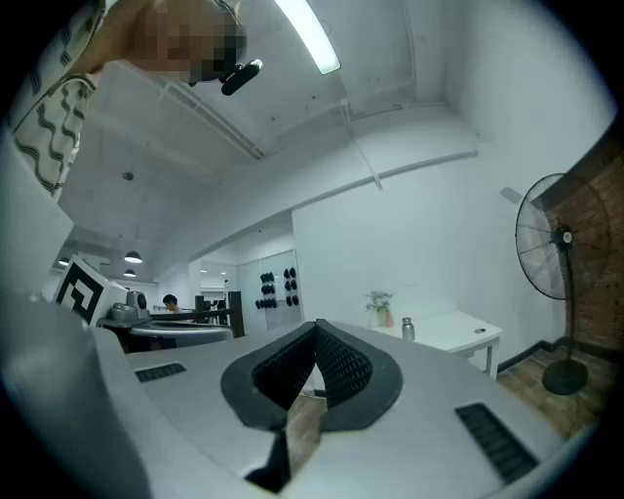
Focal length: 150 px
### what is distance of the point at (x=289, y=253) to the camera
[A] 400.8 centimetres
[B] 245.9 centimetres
A

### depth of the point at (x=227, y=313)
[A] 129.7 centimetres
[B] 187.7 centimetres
B

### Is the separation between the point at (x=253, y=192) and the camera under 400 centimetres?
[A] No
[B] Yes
B

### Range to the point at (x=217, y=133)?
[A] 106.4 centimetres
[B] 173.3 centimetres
B

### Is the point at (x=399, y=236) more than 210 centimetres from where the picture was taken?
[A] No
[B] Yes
A

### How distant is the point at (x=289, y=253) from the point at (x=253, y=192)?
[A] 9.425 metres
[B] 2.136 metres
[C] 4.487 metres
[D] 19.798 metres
B

